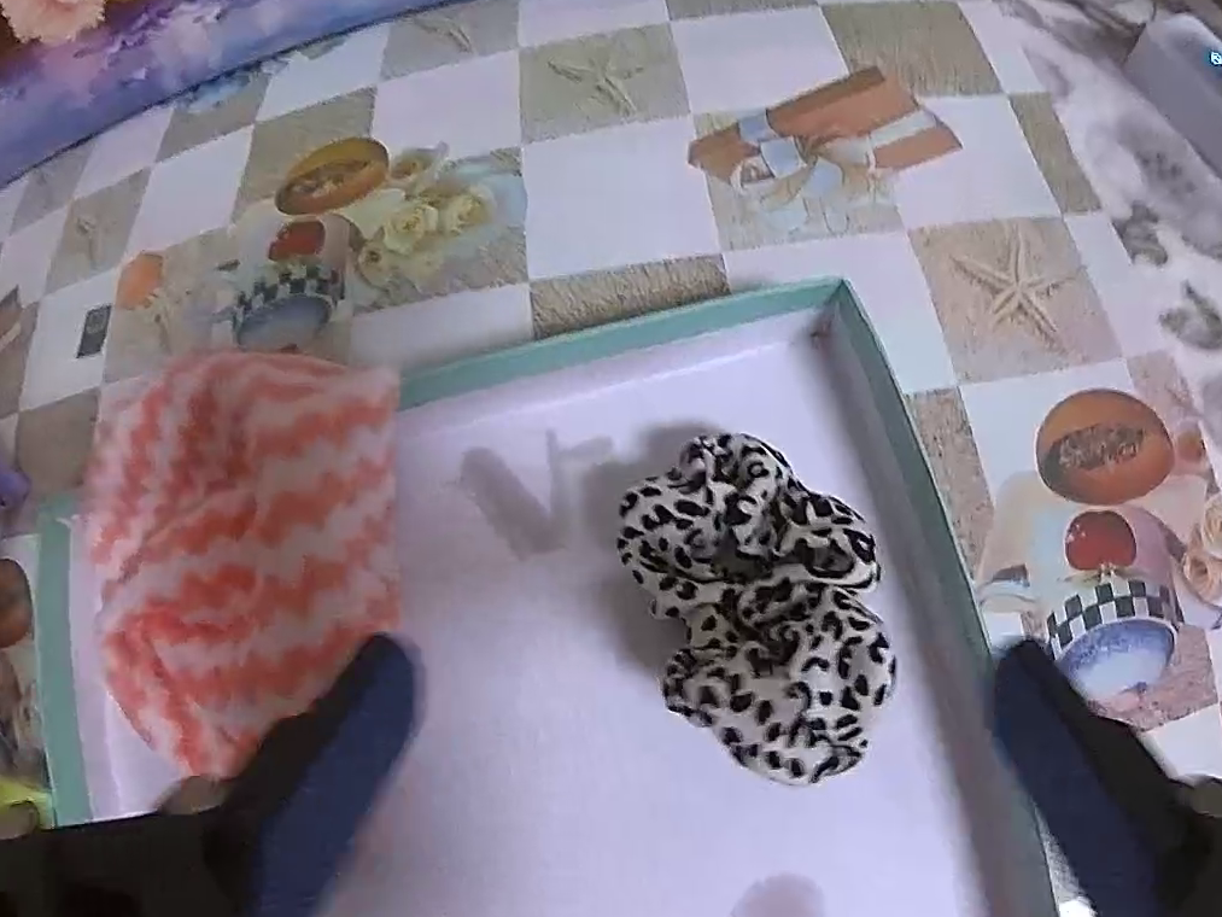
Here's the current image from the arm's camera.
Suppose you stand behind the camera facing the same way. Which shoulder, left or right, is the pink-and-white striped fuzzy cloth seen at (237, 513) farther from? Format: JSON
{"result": "right"}

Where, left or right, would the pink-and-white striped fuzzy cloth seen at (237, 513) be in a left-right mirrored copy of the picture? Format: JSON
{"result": "right"}

